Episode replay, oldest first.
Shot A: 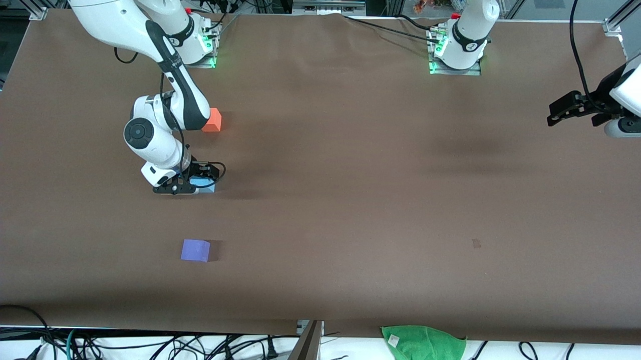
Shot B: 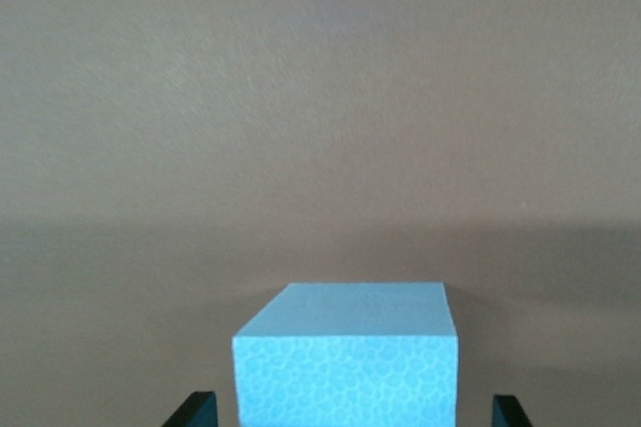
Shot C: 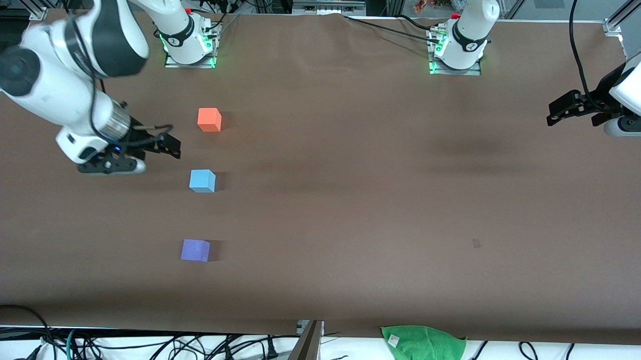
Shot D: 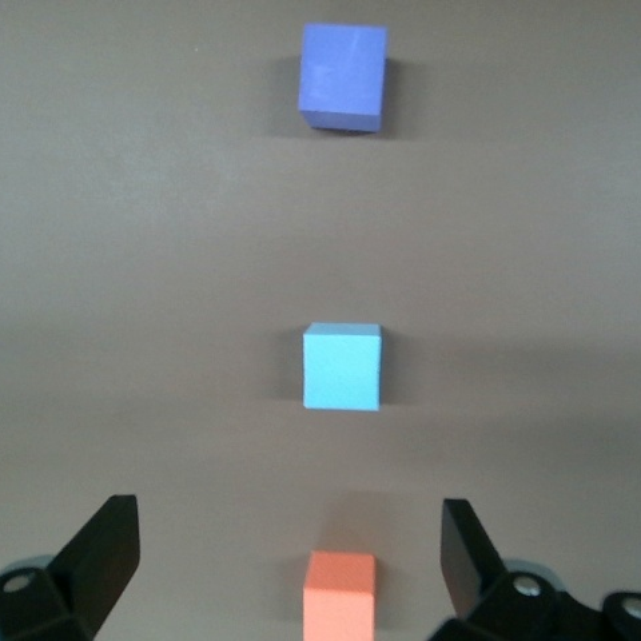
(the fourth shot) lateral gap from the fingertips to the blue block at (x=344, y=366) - Right: 2.4 cm
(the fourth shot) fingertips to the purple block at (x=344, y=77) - 31.9 cm
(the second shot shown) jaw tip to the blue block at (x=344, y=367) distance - 4.8 cm
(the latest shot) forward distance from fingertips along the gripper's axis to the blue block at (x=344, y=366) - 23.7 cm
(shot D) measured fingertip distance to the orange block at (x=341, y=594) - 33.1 cm
